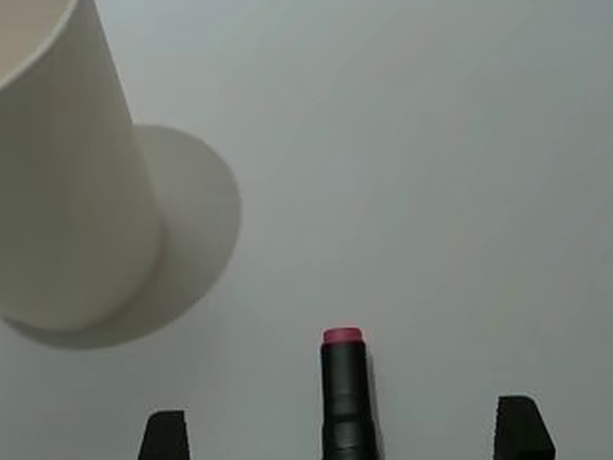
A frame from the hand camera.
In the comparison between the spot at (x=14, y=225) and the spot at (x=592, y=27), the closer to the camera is the spot at (x=14, y=225).
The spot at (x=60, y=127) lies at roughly 177 mm from the camera.
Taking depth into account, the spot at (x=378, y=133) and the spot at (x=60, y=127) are 136 mm apart.
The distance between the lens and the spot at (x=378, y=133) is 283 mm.
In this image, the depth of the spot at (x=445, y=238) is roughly 261 mm.
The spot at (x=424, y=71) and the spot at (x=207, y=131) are 88 mm apart.
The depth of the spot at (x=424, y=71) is 296 mm.
